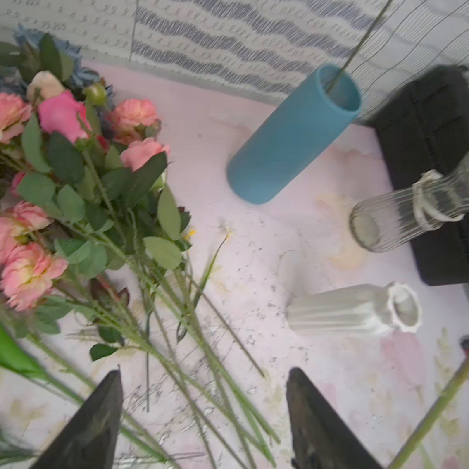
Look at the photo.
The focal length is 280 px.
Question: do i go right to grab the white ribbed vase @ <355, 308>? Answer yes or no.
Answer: Yes.

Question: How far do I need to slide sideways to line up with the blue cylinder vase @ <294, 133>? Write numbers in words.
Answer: Eleven centimetres right.

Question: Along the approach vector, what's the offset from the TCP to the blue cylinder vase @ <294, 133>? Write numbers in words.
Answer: Thirty centimetres.

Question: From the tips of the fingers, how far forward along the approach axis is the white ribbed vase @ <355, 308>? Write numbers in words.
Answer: Nineteen centimetres.

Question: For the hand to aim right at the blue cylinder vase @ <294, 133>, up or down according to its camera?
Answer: Up.

